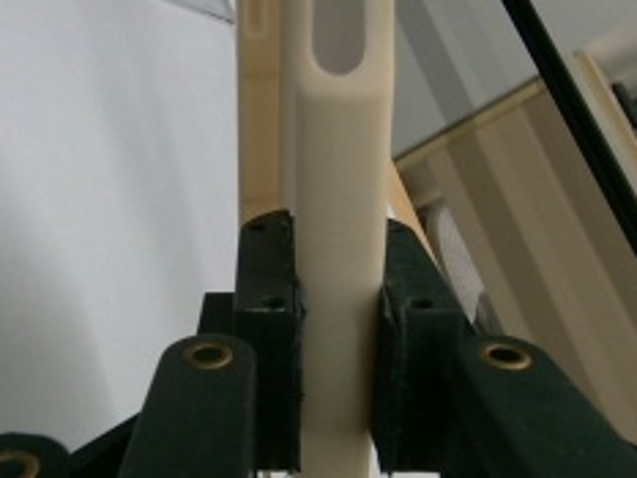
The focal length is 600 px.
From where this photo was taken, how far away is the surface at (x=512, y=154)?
~144.5 centimetres
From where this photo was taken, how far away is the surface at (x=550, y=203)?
~140.2 centimetres
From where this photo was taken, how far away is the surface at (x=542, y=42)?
~107.9 centimetres
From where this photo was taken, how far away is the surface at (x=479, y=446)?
~6.5 centimetres
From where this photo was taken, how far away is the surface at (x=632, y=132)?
~138.1 centimetres
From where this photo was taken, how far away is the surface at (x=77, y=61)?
~24.2 centimetres
